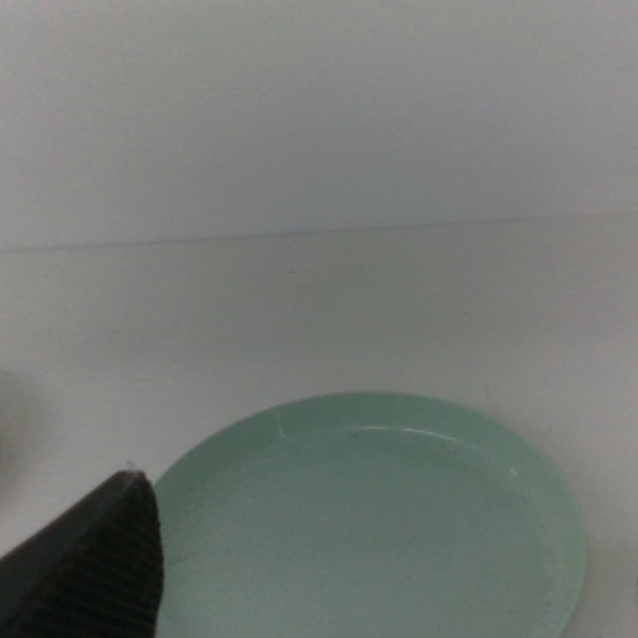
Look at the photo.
(1) How far forward until the jaws are level with the green bowl located at <369, 516>?
(A) 31.4 cm (B) 13.9 cm (C) 20.9 cm (D) 47.2 cm
Solution: C
(2) Need the left-right offset of the green bowl located at <369, 516> wrt the fingertips.
Solution: 0.3 cm left
